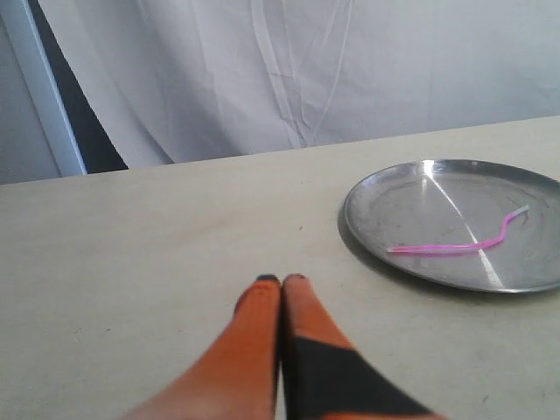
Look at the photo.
**From the camera, how far is pixel (123, 264) (mm)?**
467

**From the camera, how far is pixel (24, 345) (mm)?**
374

**From the camera, how far is pixel (322, 292) (mm)?**
394

**From the camera, how far is pixel (299, 35) (mm)?**
759

**From the camera, how far is pixel (276, 17) (mm)?**
745

**From the camera, how far is pixel (486, 325) (mm)?**
343

**Give the depth of pixel (164, 153) relative to the camera. I need it in mm.**
879

**Pixel (322, 292) and pixel (123, 264): distance (mm)?**
219

